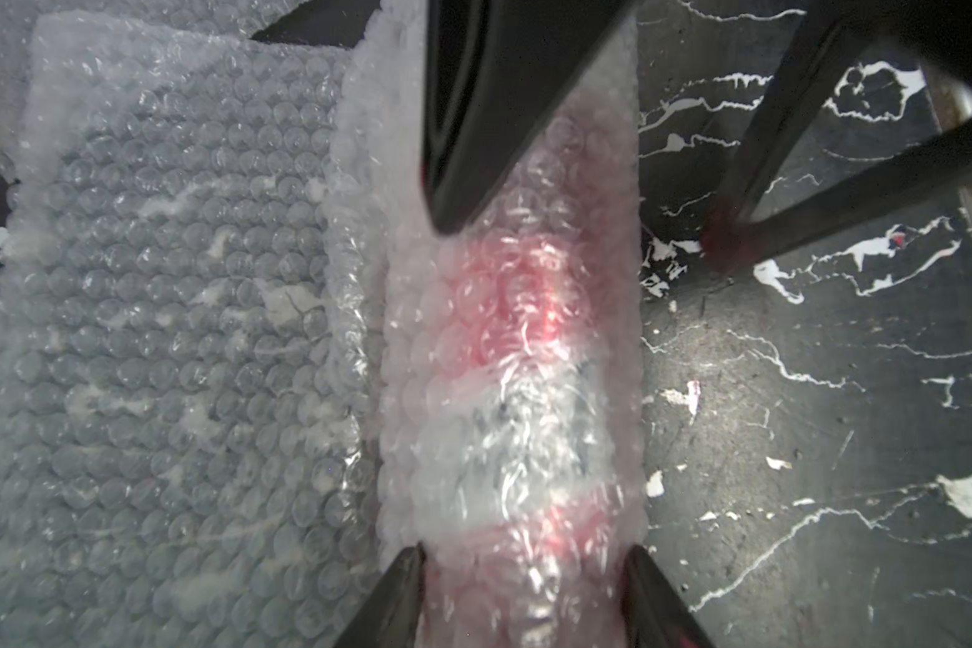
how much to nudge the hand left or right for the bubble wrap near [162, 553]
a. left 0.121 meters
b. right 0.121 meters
a. left 0.121 meters
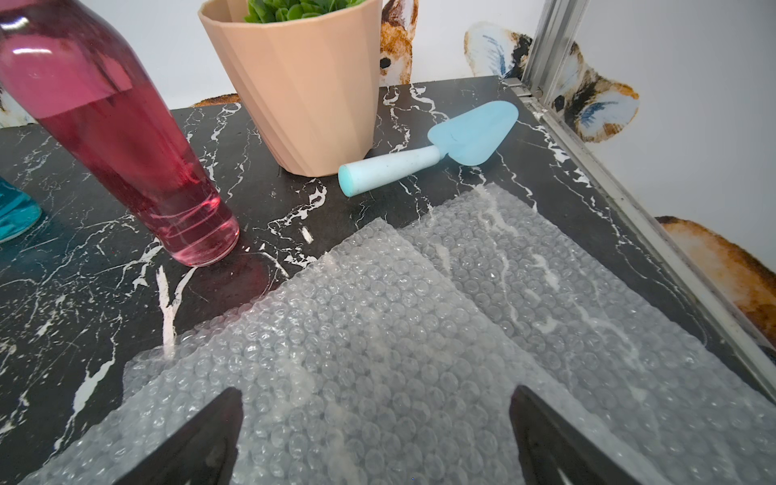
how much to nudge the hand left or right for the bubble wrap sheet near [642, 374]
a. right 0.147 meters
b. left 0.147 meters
a. right 0.147 meters
